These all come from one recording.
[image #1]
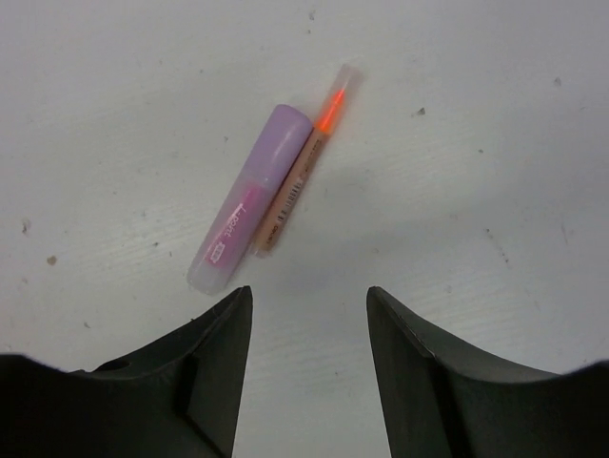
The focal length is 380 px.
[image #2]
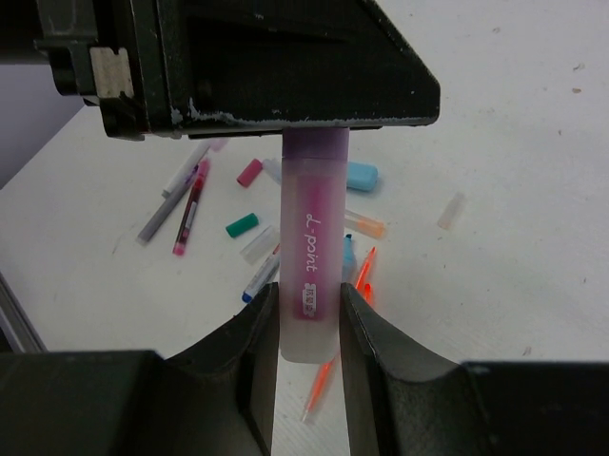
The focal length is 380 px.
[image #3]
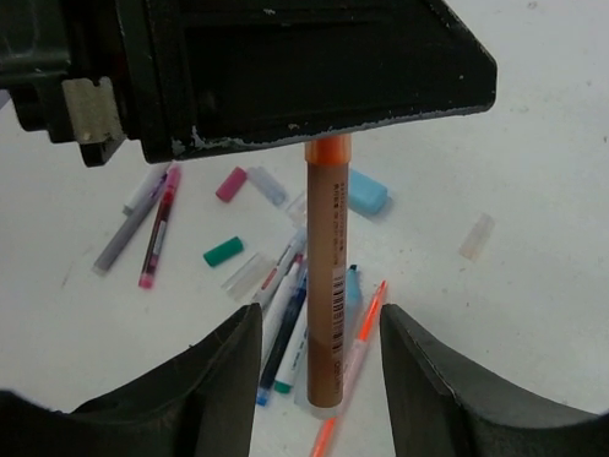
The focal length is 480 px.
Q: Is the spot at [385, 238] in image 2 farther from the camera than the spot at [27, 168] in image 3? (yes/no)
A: no
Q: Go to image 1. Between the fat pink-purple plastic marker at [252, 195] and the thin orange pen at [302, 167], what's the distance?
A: 3.3 cm
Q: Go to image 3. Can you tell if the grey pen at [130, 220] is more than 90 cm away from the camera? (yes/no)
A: no
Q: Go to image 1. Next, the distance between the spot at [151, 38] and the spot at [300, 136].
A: 11.0 cm
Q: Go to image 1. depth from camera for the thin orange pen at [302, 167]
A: 21.4 cm
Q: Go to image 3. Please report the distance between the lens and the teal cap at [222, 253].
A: 38.3 cm
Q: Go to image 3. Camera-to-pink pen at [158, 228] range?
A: 41.4 cm
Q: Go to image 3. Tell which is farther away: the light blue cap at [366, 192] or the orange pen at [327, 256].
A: the light blue cap
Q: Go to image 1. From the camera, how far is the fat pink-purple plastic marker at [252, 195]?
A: 21.3 cm
